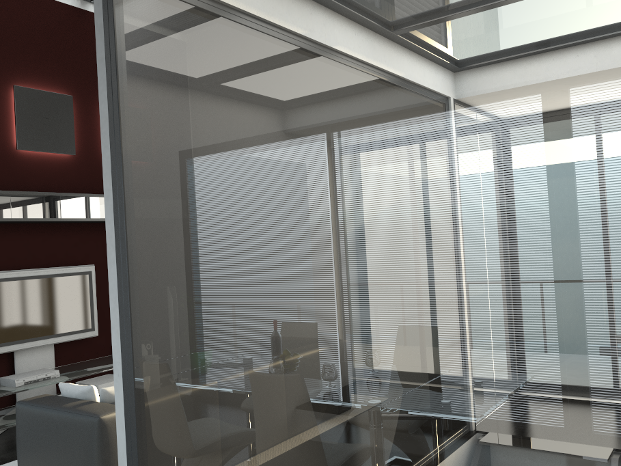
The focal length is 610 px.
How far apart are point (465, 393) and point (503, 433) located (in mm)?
120

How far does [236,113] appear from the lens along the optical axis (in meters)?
1.86

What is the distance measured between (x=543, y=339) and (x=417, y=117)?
1.98ft

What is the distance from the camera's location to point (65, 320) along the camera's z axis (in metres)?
6.51

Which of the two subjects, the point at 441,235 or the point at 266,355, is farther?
the point at 266,355

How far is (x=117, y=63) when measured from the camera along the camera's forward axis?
2.18 meters

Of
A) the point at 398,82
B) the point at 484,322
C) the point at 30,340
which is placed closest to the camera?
the point at 484,322

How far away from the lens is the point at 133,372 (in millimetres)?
2161

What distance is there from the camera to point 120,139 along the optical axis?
218 centimetres

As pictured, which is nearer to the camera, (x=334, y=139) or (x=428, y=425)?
(x=428, y=425)

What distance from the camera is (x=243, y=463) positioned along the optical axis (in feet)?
6.13

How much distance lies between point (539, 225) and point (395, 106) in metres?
0.47

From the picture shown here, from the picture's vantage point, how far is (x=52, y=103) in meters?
6.69

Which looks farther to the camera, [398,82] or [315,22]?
[315,22]

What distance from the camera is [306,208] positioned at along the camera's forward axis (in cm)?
171

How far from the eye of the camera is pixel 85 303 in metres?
6.72

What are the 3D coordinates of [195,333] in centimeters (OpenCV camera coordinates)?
(-37, 33, 198)

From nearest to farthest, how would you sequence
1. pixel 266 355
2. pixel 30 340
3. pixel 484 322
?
pixel 484 322 → pixel 266 355 → pixel 30 340

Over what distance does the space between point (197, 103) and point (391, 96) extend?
0.70 m

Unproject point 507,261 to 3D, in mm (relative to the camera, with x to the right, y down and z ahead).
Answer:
(451, 65, 1384)

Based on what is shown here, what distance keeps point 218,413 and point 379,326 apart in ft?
2.19

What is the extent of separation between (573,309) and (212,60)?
1.28m

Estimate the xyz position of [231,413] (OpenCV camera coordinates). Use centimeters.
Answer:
(-24, 56, 189)
